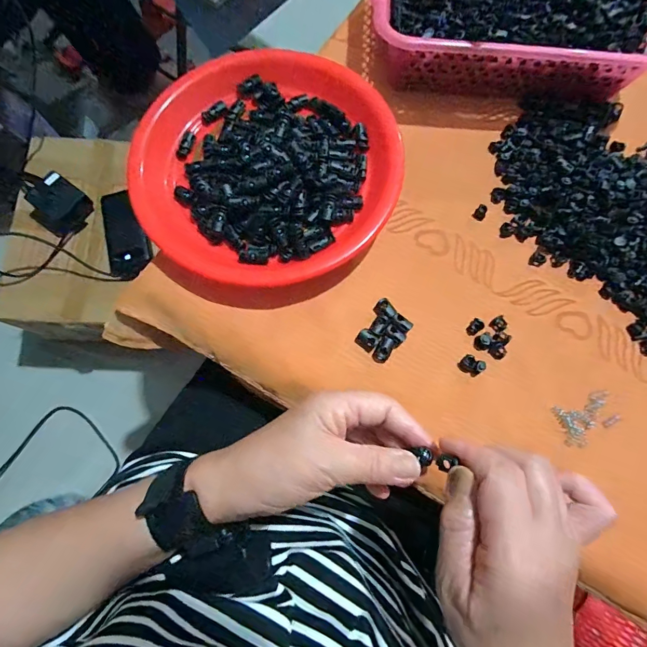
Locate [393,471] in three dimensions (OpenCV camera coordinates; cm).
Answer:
(4.4, 9.3, 24.5)

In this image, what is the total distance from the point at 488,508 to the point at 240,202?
0.30m

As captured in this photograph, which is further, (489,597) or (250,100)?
(250,100)

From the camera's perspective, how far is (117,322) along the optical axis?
0.40 m

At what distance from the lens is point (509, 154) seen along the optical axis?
0.41 metres

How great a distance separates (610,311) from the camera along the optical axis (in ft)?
1.26

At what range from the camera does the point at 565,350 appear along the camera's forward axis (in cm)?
37.0

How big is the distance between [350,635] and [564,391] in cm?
27.3

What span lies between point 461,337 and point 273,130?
278 mm

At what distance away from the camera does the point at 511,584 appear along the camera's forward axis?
0.610ft

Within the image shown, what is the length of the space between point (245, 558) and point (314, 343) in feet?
0.58

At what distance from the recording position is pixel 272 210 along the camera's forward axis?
1.170ft

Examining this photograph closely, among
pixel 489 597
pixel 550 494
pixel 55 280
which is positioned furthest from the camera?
pixel 55 280

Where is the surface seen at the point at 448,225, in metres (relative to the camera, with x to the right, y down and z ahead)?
(0.129, -0.102, 0.400)

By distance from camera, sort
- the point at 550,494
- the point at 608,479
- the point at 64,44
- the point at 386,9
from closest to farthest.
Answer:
the point at 550,494 → the point at 608,479 → the point at 386,9 → the point at 64,44

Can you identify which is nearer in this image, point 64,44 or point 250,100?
point 250,100

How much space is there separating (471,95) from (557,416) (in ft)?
1.13

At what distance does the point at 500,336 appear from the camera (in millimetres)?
369

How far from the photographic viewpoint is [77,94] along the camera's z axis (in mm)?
895

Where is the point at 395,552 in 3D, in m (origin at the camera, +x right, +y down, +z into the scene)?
(0.064, 0.204, 0.347)

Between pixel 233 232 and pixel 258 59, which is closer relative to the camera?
pixel 233 232

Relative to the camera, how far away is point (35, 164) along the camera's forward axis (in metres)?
0.74

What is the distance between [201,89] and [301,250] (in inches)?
8.29
